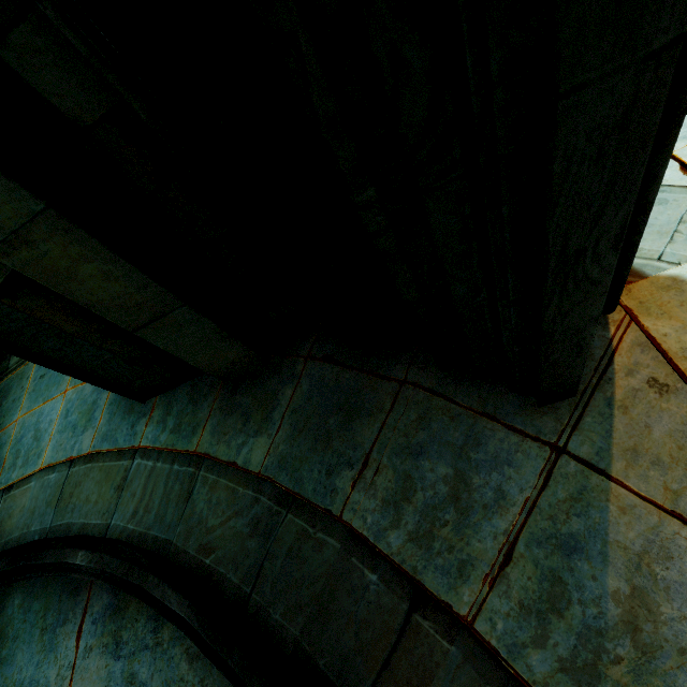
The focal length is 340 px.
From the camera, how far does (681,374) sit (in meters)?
1.67

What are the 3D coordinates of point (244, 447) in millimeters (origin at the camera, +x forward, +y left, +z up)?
(2611, 755, -787)

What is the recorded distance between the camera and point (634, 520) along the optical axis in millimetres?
1510

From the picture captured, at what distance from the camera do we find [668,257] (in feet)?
6.41

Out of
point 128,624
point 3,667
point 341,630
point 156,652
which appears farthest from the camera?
point 3,667

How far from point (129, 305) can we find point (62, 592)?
100 inches

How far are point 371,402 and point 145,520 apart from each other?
2.04 m

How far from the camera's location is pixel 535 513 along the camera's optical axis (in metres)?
1.67

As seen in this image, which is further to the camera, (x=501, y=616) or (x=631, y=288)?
(x=631, y=288)

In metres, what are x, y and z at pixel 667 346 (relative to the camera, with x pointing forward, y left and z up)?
(1.73, -1.63, -0.01)

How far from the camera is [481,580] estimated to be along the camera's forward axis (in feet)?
5.38

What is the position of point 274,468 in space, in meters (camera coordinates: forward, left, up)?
(2.41, 0.49, -0.88)

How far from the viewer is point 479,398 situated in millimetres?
2035

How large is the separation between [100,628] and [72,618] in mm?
350

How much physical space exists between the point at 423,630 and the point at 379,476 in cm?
74

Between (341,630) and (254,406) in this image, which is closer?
(341,630)

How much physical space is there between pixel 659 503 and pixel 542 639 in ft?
2.53

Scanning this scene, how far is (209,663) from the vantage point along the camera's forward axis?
6.72ft

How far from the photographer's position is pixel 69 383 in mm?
4203

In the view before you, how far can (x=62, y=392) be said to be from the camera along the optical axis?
13.7 ft

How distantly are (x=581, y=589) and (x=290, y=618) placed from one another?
1470mm

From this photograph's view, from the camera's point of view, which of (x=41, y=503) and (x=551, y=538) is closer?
(x=551, y=538)

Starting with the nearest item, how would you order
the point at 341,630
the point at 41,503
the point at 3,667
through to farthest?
1. the point at 341,630
2. the point at 3,667
3. the point at 41,503
